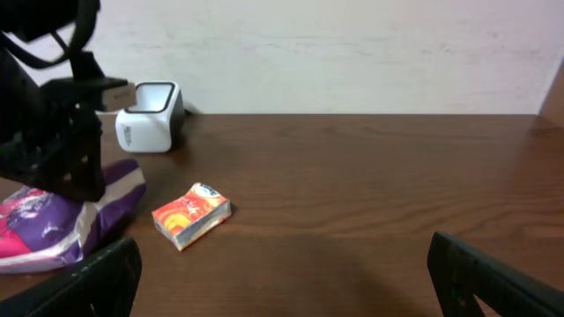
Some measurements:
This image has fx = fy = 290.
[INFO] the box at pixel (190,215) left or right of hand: Left.
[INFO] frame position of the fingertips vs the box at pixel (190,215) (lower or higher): Lower.
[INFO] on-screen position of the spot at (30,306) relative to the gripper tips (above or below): Below.
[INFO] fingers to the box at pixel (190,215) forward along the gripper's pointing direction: 7.0 inches.
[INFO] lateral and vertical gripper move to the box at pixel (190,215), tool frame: 3.7 inches to the left; 4.3 inches down.
